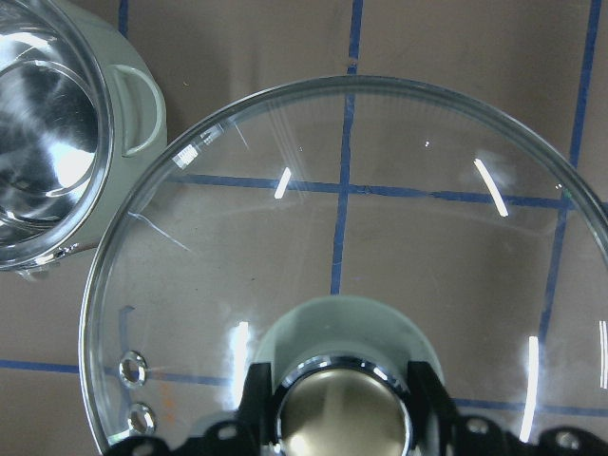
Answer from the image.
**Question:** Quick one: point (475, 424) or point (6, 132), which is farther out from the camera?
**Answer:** point (6, 132)

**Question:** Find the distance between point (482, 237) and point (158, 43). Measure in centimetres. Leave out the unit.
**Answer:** 39.7

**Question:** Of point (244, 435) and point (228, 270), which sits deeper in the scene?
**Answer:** point (228, 270)

